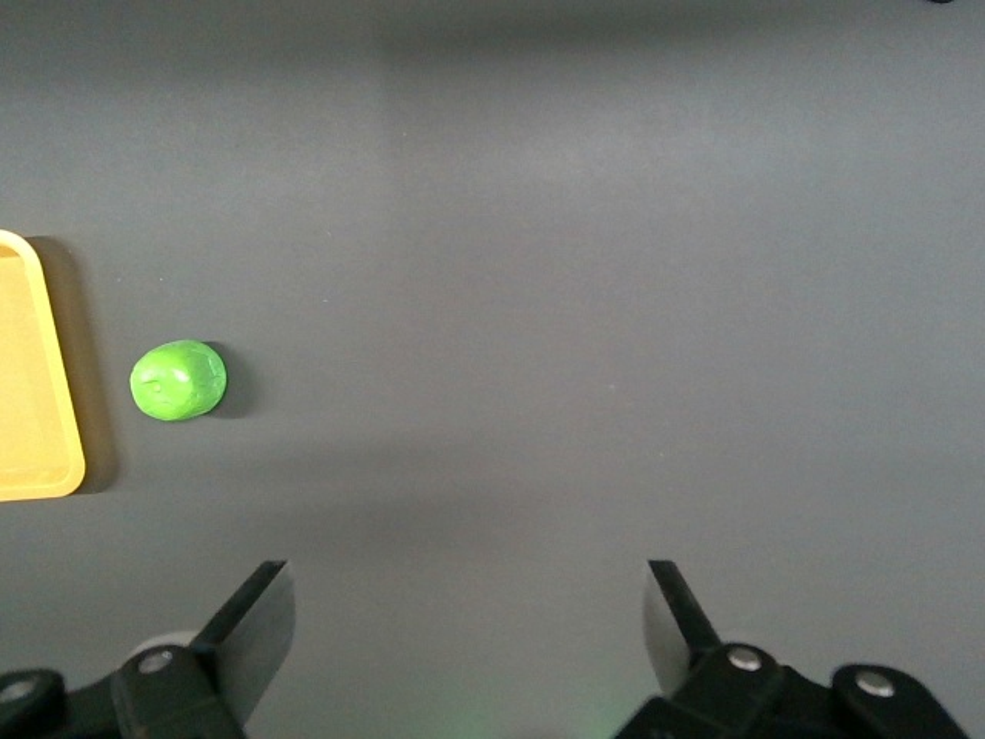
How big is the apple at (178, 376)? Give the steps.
Real size ≈ 7.5 cm
Opposite edges: (178, 341), (178, 421)
Size in pixels = 421 - 341 = 80 px
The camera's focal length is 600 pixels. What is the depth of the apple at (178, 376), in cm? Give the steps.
Distance from the camera = focal length · real size / size in pixels = 600 · 7.5 / 80 = 56.2 cm
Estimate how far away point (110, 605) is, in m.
0.651
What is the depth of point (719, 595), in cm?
62.6
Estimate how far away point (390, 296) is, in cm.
57.9
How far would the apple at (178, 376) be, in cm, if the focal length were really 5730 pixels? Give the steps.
Distance from the camera = focal length · real size / size in pixels = 5730 · 7.5 / 80 = 537.2 cm
